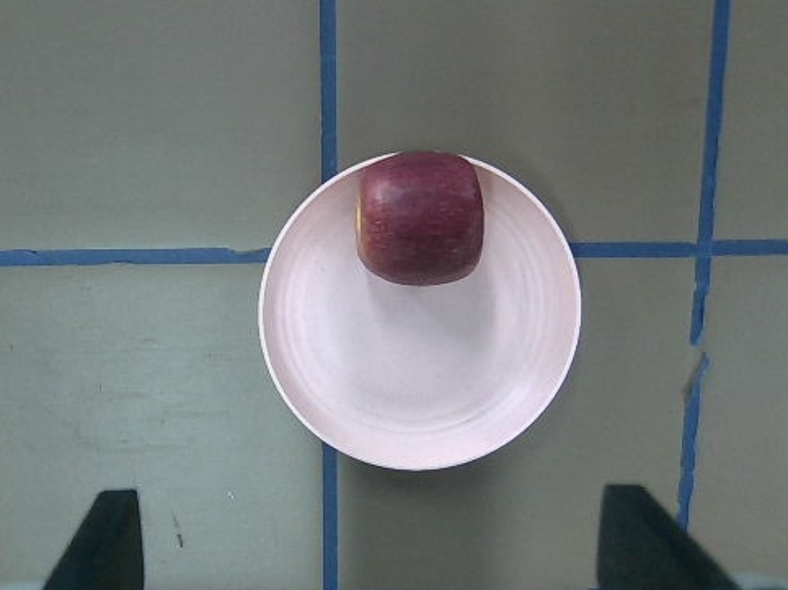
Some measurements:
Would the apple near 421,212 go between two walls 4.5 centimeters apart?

no

